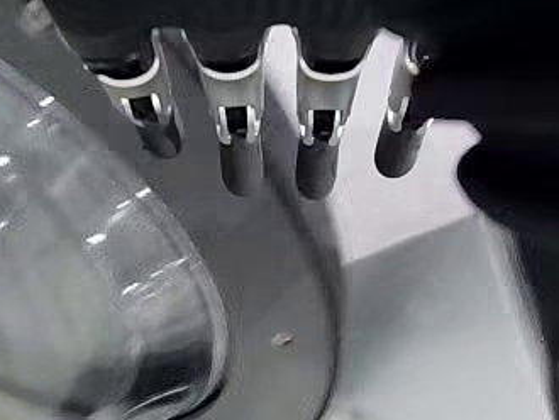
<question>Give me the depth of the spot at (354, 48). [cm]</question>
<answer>Estimated at 11.4cm.</answer>
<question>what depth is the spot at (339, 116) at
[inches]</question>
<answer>Close to 6.0in.</answer>
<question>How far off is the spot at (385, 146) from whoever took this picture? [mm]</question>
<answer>About 158mm.</answer>
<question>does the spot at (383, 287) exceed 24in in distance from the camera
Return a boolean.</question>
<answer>false</answer>
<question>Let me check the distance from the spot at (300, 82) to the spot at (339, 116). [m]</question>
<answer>0.016m</answer>
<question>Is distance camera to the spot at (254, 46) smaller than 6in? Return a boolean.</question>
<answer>true</answer>
